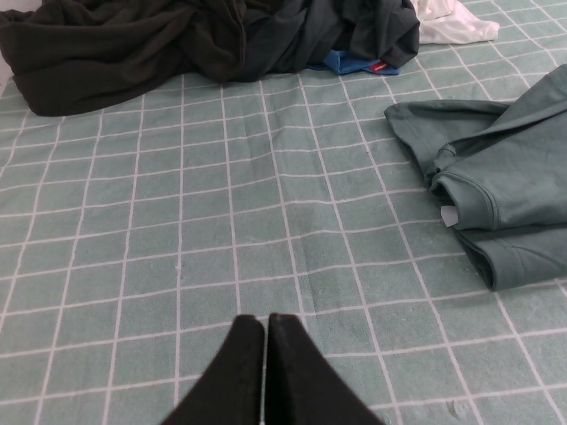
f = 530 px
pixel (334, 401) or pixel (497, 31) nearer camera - Pixel (334, 401).
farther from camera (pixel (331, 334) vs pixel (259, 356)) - Pixel (331, 334).
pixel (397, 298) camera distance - 410 millimetres.
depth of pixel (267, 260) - 447 millimetres.
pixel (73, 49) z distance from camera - 599 millimetres.
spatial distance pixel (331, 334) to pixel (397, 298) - 60 millimetres.
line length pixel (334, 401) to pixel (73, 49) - 613 millimetres.
